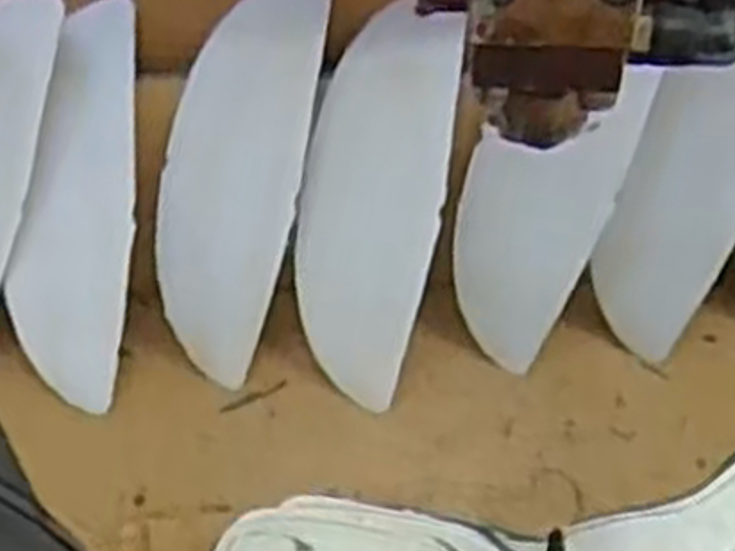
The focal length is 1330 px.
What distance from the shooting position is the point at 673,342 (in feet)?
2.169

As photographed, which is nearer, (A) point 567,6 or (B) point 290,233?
(A) point 567,6

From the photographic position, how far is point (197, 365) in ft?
2.161

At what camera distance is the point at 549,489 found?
592 mm

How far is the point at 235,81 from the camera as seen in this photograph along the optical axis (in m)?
0.629

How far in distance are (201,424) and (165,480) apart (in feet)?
0.123

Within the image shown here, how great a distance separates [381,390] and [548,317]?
3.46 inches

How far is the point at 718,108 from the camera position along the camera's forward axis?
62.1cm

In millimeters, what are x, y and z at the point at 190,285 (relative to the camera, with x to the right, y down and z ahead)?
(-87, 5, 653)

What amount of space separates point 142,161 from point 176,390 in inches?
4.48

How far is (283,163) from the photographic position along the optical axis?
631 millimetres

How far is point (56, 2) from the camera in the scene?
1.969ft

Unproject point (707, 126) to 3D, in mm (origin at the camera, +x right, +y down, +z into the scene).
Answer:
(152, -67, 624)

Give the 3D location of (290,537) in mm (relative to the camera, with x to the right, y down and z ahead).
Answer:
(-29, 98, 494)

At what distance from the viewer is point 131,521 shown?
0.584m

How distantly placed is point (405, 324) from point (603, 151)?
12.0 cm

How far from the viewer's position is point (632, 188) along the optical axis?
2.104ft

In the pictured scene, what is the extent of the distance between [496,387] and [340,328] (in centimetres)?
8.0

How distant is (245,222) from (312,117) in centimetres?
5.9

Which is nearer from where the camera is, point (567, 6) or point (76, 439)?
point (567, 6)

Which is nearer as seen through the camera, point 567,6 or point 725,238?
point 567,6
